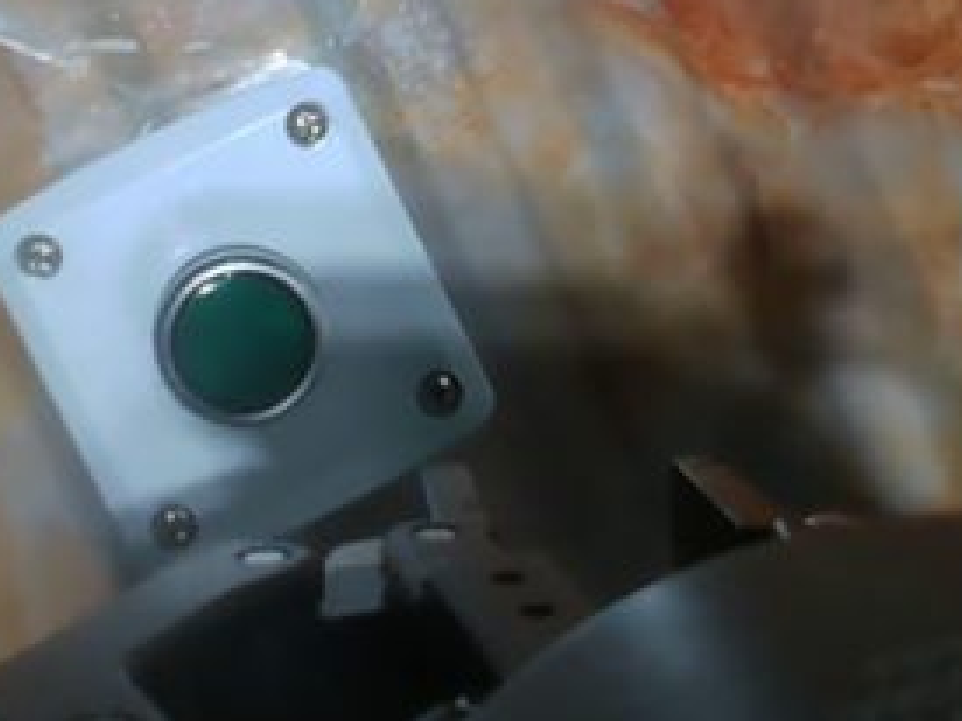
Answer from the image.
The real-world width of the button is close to 26 mm.
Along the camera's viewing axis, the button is 265 mm out.
